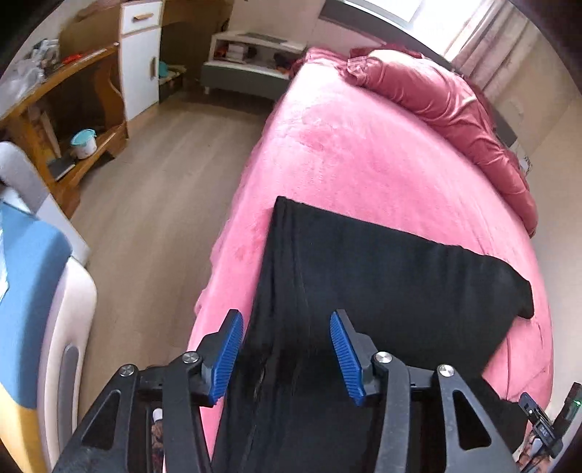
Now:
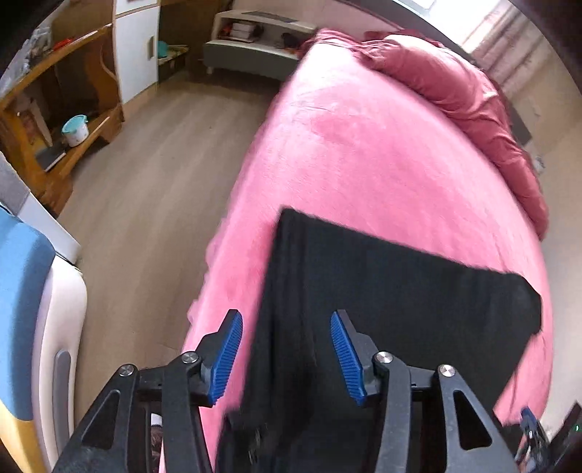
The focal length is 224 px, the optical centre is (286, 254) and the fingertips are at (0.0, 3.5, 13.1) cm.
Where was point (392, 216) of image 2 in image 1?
[367, 204]
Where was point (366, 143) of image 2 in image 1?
[346, 151]
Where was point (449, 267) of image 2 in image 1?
[421, 245]
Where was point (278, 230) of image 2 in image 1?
[274, 219]
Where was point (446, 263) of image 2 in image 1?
[417, 241]
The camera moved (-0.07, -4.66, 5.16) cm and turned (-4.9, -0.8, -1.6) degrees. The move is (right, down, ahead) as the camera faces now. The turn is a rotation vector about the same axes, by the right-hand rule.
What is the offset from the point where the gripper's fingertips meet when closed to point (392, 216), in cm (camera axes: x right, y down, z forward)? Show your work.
Same point in image 1: (367, 204)
Lens distortion: small
Without the rotation = (367, 204) rotated by (4.9, 0.8, 1.6) degrees = (374, 186)
Parallax in y = 186 - 216 = -30 px
Pixels from centre = 186 - 254 = -68 px
Depth = (focal length * move down - pixels from centre * move ahead) / parallax = (224 * (-4.66) - (-68) * 5.16) / (-30) = (-1043.84 - (-350.88)) / (-30) = -692.96 / (-30) = 23.1 cm
Right of the camera: about 12.1 cm
Down from the camera: about -4.3 cm
From the fingertips = (right, down, depth) - fingertips = (12.1, -4.3, 23.1) - (0.0, 3.5, 13.1) = (12.1, -7.8, 10.0) cm
Would the fingertips close on that exact spot? no
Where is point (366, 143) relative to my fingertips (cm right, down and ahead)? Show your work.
Same point in image 1: (346, 151)
Lens distortion: too large to triangulate
Depth by eye: about 27.4 cm
Right of the camera: about 11.3 cm
Down from the camera: about -15.6 cm
From the fingertips = (right, down, depth) - fingertips = (11.3, -15.6, 27.4) - (0.0, 3.5, 13.1) = (11.3, -19.1, 14.3) cm
Would the fingertips close on that exact spot? no
